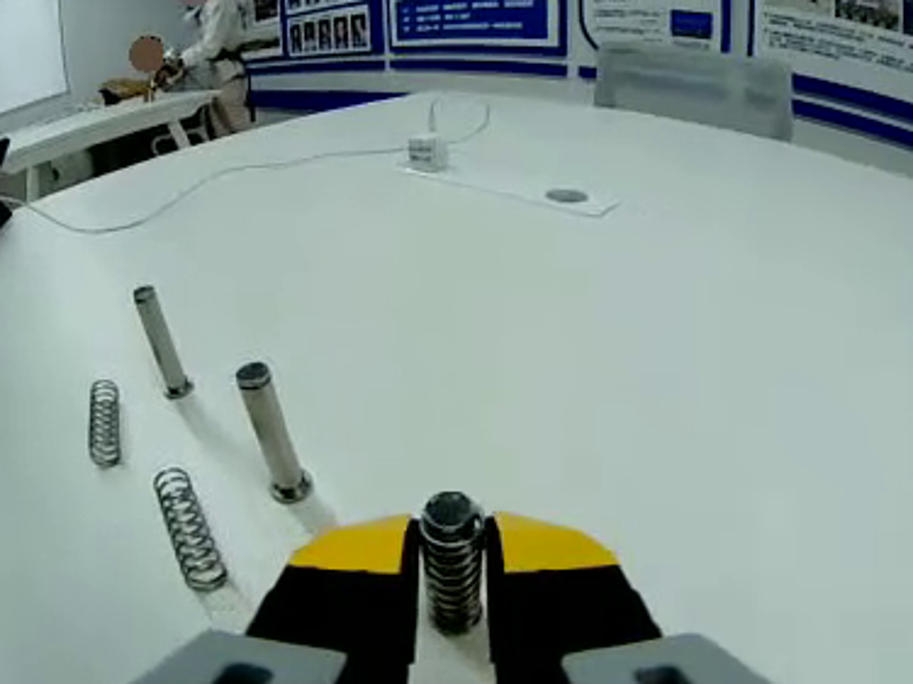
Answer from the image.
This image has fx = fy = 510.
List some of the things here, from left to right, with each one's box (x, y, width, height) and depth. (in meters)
- white desk: [2, 90, 215, 110]; 1.423 m
- metal pin: [134, 285, 58, 114]; 0.225 m
- metal pin: [236, 363, 76, 141]; 0.173 m
- white power strip: [407, 131, 41, 42]; 0.541 m
- grey chair: [594, 46, 200, 95]; 0.893 m

